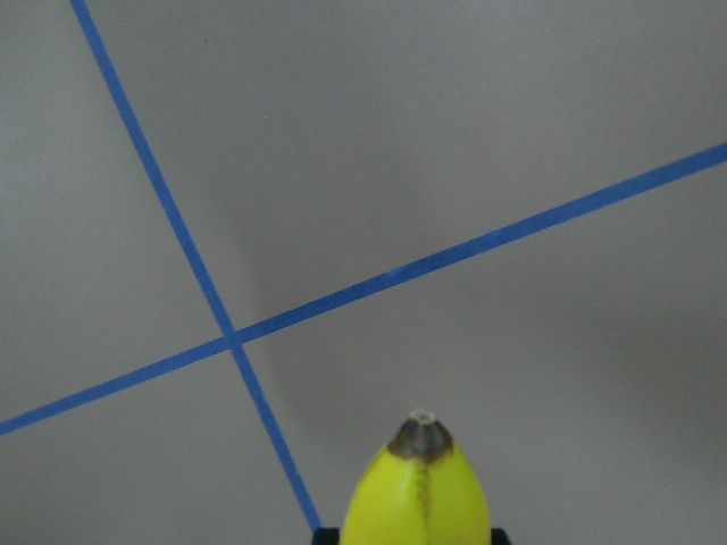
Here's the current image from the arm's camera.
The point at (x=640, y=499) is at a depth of 12.7 inches.
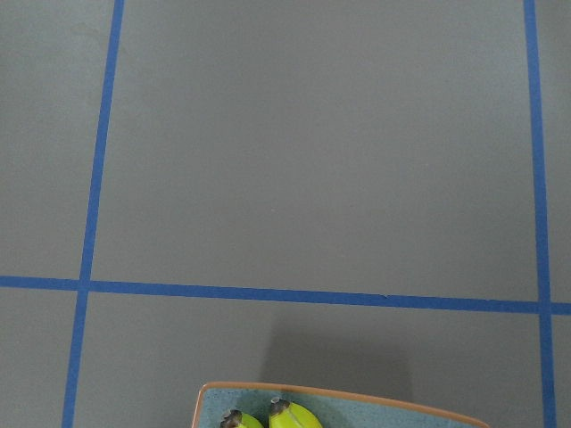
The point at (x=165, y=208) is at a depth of 15.2 inches.
